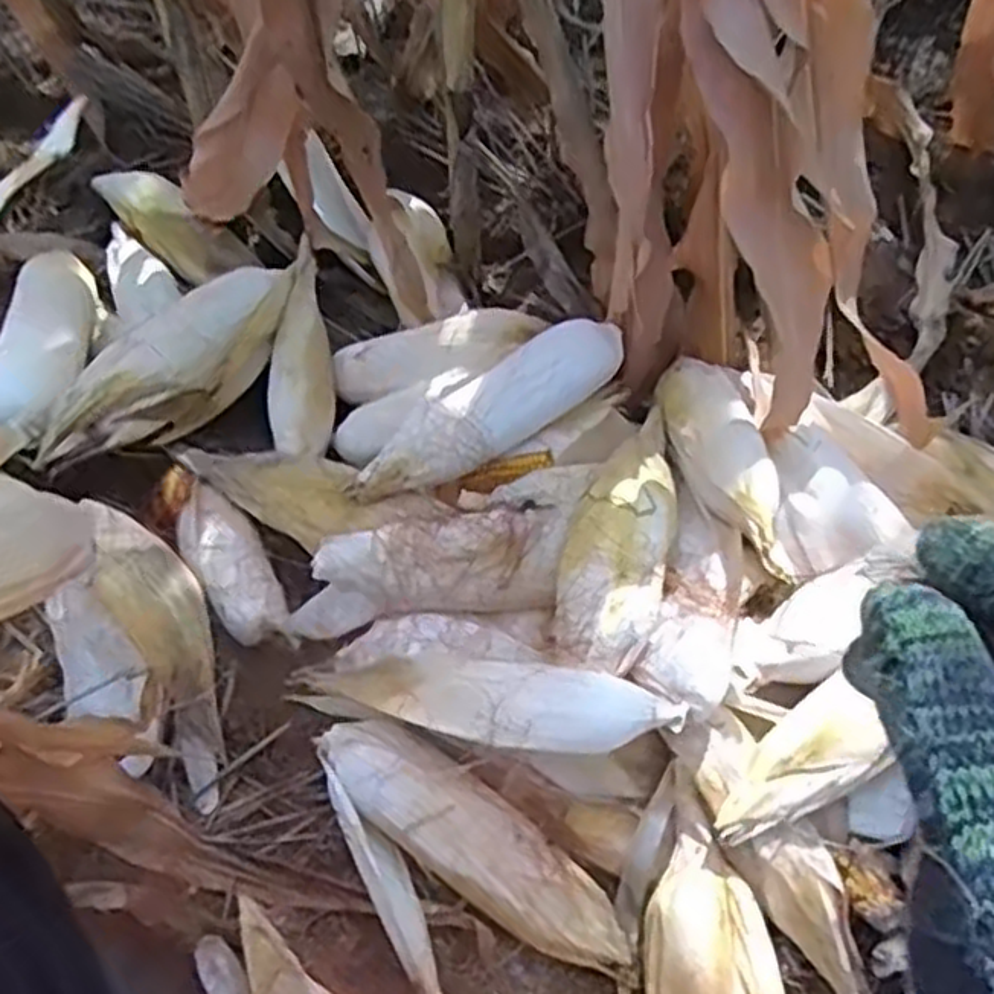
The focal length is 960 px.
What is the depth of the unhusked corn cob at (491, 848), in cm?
67.5
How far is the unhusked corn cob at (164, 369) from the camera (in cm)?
86.6
